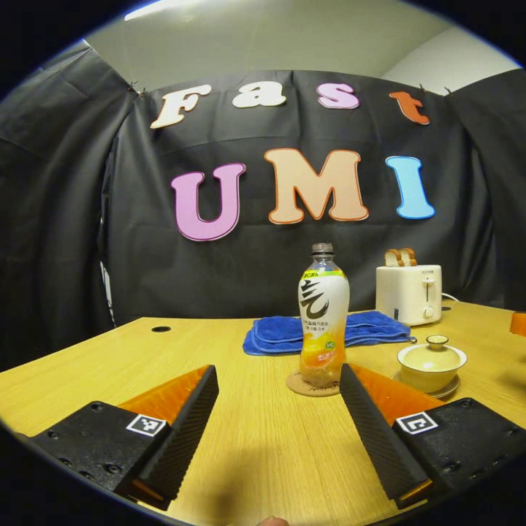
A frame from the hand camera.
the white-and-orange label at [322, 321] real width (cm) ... 4.9
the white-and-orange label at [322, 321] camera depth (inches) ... 9.8
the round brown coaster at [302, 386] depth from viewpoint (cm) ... 26.7
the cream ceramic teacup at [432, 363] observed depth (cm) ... 19.5
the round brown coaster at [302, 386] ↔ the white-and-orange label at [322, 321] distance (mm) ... 109
